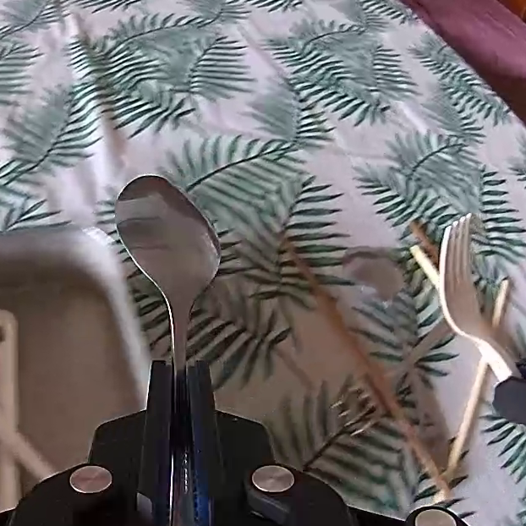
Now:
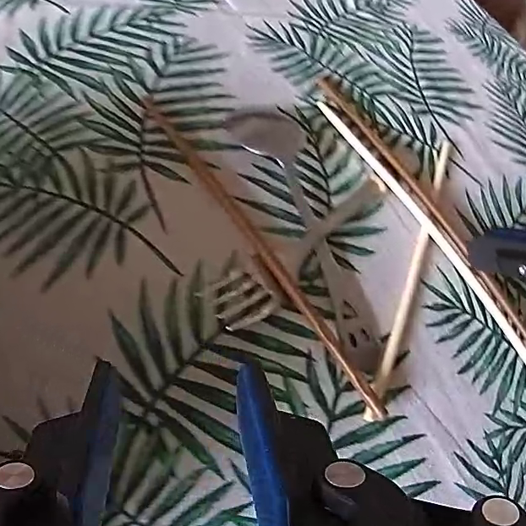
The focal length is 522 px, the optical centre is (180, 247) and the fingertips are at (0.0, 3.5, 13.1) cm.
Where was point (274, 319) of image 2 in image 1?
[378, 425]
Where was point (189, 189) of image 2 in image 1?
[315, 316]
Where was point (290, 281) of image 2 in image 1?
[390, 396]
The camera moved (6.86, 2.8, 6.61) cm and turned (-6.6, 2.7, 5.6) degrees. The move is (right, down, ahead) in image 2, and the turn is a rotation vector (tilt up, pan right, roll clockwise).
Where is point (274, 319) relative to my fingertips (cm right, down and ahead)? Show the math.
In image 1: (378, 425)
Lens distortion: too large to triangulate
Depth ≈ 22.5 cm
Right of the camera = (x - centre x) × depth / focal length = (274 - 180) × 22.5 / 522 = 4.1 cm
Down from the camera = (y - centre y) × depth / focal length = (319 - 247) × 22.5 / 522 = 3.1 cm
From the fingertips = (right, down, depth) - fingertips = (4.1, 3.1, 22.5) - (0.0, 3.5, 13.1) = (4.1, -0.4, 9.4) cm
Between the fingers? no
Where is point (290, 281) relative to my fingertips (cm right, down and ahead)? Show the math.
In image 1: (390, 396)
Lens distortion: too large to triangulate
Depth ≈ 22.7 cm
Right of the camera = (x - centre x) × depth / focal length = (290 - 180) × 22.7 / 522 = 4.8 cm
Down from the camera = (y - centre y) × depth / focal length = (281 - 247) × 22.7 / 522 = 1.5 cm
From the fingertips = (right, down, depth) - fingertips = (4.8, 1.5, 22.7) - (0.0, 3.5, 13.1) = (4.8, -2.0, 9.6) cm
Between the fingers? no
